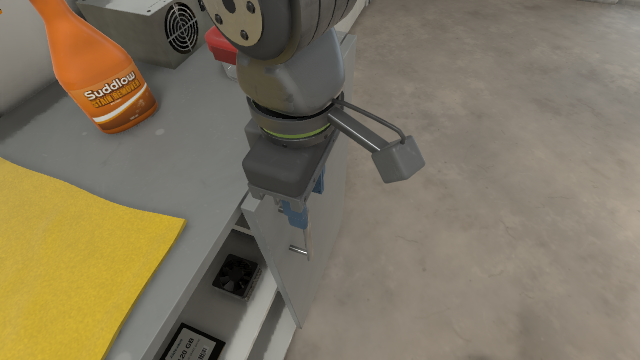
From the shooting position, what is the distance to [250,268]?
610 mm

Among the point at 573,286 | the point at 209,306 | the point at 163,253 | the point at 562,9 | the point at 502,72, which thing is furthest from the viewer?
the point at 562,9

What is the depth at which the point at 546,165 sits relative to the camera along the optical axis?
4.438 feet

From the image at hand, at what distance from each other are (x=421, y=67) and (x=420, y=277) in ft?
4.39

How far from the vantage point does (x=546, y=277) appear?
105.2 centimetres

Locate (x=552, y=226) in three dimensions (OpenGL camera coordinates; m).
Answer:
(0.930, -0.186, -1.170)

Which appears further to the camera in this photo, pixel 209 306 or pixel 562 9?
pixel 562 9

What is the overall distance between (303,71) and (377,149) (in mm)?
69

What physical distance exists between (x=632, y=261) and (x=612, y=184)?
1.213 ft

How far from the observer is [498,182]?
130.3 centimetres

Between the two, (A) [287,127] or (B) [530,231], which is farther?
(B) [530,231]

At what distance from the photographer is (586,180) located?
4.257 ft

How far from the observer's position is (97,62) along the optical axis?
0.33 metres

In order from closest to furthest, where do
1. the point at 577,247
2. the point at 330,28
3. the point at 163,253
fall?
the point at 330,28 → the point at 163,253 → the point at 577,247

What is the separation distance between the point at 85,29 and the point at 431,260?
3.716 ft

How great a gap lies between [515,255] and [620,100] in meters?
1.27

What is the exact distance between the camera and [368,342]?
94.4 centimetres

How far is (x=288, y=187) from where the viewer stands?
21.5cm

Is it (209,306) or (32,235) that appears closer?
(32,235)

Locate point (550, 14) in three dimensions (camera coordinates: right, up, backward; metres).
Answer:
(1.731, 1.243, -2.196)

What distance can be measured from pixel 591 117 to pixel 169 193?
6.641ft

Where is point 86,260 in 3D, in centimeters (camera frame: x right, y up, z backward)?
(-22.8, -7.9, -28.6)

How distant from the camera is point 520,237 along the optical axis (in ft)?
3.76
